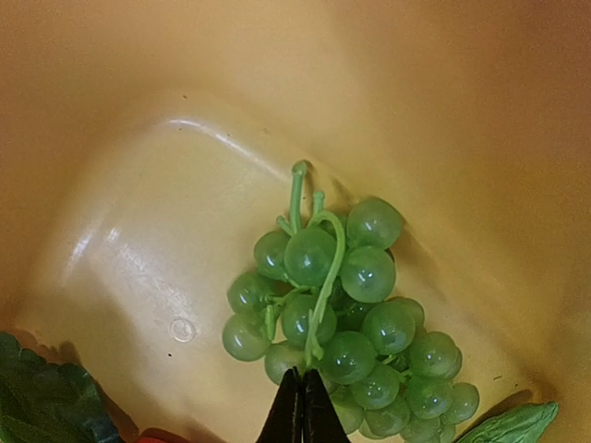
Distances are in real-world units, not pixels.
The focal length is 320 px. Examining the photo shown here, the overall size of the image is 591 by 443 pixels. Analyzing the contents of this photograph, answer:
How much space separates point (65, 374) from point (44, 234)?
7.8cm

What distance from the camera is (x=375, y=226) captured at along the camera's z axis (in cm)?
10.1

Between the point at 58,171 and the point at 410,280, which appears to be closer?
the point at 58,171

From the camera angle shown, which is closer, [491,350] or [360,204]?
[360,204]

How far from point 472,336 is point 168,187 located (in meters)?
0.16

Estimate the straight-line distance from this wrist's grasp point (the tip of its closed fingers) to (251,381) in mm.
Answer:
50

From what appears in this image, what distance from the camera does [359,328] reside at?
110 mm

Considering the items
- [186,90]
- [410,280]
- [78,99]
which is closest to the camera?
[78,99]

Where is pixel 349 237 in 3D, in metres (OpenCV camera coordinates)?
(0.018, 0.006, 0.105)

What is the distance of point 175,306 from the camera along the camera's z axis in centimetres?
12.7

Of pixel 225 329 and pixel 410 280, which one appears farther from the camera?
pixel 410 280

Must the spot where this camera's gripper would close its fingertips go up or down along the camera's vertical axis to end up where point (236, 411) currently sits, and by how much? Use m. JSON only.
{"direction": "down", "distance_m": 0.042}

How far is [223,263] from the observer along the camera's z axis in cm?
12.6

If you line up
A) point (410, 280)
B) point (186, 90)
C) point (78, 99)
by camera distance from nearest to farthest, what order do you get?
point (78, 99), point (186, 90), point (410, 280)

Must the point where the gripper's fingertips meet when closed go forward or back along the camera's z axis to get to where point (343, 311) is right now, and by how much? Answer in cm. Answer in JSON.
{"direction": "forward", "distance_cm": 1.7}

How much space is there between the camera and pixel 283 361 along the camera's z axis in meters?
0.10

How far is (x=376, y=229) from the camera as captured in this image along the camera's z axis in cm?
10.1

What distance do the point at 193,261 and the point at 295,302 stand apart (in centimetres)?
5.0

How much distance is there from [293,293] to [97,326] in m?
0.10

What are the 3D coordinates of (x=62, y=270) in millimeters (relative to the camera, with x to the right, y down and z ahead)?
(-117, 26, 125)

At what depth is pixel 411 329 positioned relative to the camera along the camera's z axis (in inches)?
4.00

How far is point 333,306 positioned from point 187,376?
0.08m

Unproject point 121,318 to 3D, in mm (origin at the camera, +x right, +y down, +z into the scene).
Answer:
(-82, 47, 127)

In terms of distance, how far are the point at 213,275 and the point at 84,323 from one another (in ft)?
0.25

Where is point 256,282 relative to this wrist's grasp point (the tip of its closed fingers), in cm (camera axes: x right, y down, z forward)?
(-1.6, -2.9, 2.1)

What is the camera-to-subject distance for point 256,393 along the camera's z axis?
132 mm

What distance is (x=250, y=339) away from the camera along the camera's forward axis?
10.4cm
